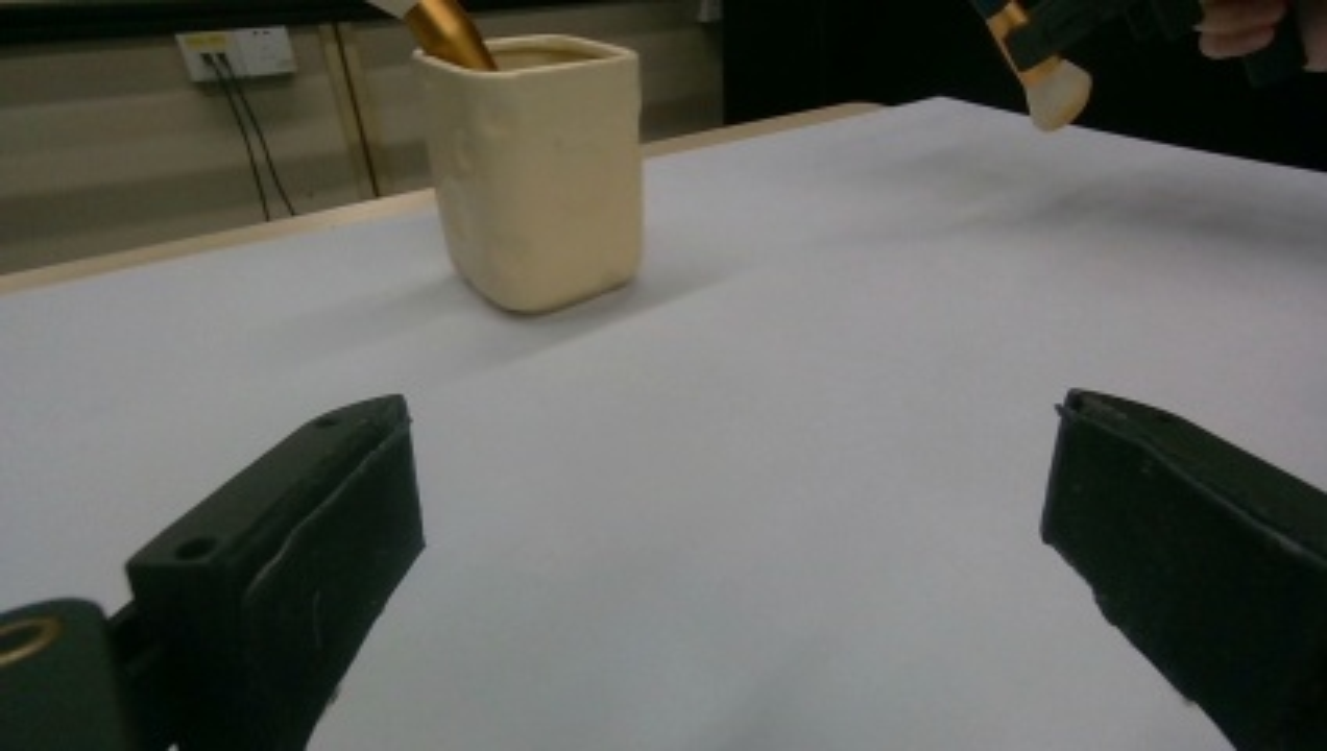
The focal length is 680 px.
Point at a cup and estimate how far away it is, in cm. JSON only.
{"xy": [536, 170], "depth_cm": 27.9}
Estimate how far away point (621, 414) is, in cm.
25.9
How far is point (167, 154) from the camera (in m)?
1.177
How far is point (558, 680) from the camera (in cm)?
16.9
